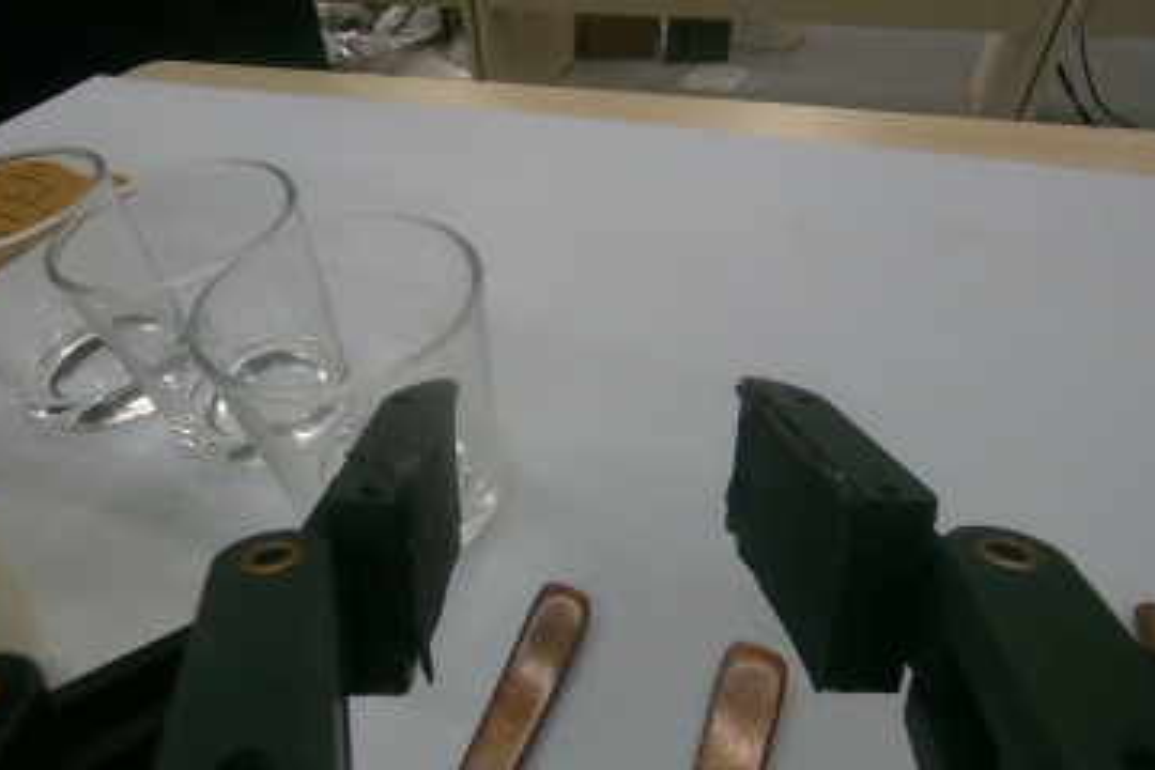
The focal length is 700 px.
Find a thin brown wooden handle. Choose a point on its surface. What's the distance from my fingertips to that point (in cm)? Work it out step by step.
Where the fingertips would meet: at (591, 427), depth ≈ 11.2 cm
Thin brown wooden handle: at (556, 617), depth ≈ 19.2 cm
Forward = object depth − fingertip depth = 19.2 − 11.2 = 8.0 cm
Right of the fingertips ≈ -0.3 cm
Down from the fingertips ≈ 5.7 cm
Distance = √(forward² + right² + down²) = √(8.0² + (-0.3)² + 5.7²) = 9.8 cm
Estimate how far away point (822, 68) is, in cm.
207.3
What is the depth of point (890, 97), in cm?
190.5
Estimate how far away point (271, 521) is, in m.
0.23
